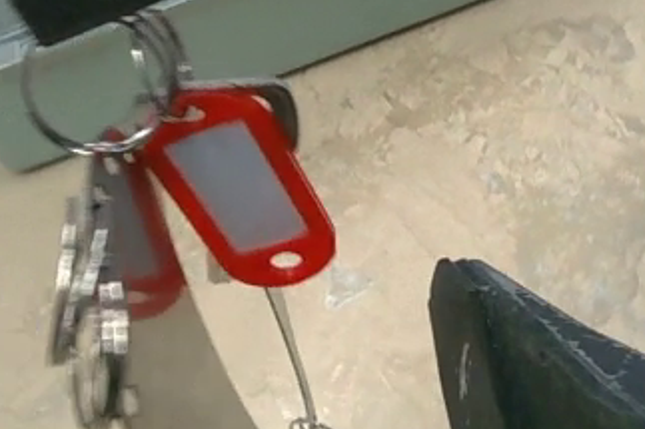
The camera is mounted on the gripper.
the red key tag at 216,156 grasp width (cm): 2.0
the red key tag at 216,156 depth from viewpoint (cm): 13.4
